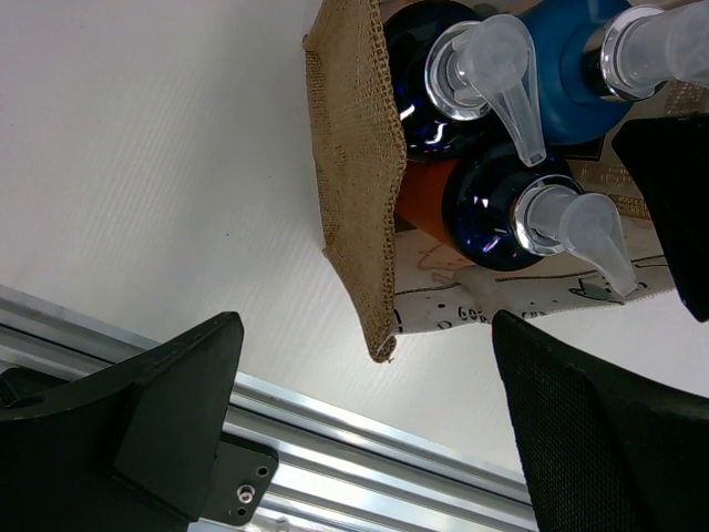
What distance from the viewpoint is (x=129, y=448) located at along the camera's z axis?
0.266 feet

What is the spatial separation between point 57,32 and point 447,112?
244mm

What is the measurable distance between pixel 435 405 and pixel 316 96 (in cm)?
25.4

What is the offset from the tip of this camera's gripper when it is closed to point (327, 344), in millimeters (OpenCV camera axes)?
(-26, 39, 175)

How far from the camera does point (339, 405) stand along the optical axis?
0.341m

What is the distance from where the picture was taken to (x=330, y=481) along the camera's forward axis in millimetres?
358

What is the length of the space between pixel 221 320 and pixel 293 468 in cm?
25.8

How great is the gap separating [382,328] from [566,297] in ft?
0.266

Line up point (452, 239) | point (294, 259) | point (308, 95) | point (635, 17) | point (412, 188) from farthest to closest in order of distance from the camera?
point (294, 259) → point (308, 95) → point (412, 188) → point (452, 239) → point (635, 17)

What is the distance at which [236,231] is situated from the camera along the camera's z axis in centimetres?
29.1

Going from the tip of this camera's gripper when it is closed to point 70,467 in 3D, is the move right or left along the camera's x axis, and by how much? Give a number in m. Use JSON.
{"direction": "left", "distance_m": 0.045}

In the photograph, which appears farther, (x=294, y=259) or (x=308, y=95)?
(x=294, y=259)

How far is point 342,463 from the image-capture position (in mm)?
357

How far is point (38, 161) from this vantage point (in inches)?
10.25

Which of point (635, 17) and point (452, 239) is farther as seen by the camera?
point (452, 239)

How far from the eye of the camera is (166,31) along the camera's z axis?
25.5 centimetres

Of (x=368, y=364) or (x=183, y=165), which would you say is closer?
(x=183, y=165)

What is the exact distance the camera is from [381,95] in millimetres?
137

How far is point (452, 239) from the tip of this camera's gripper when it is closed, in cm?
5.9

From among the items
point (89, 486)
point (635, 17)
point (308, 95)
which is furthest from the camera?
point (308, 95)

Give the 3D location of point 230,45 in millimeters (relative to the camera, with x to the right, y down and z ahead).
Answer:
(-79, -134, 261)

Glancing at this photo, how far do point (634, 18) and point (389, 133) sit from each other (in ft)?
0.273

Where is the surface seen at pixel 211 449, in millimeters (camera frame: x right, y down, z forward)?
(-42, 52, 122)

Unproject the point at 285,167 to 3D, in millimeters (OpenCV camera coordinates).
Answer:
(-49, -65, 286)

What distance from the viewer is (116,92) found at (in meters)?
0.258

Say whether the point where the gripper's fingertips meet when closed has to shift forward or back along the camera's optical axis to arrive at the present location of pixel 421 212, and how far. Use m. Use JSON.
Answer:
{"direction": "forward", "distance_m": 0.051}

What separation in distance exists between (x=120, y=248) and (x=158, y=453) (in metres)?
0.226
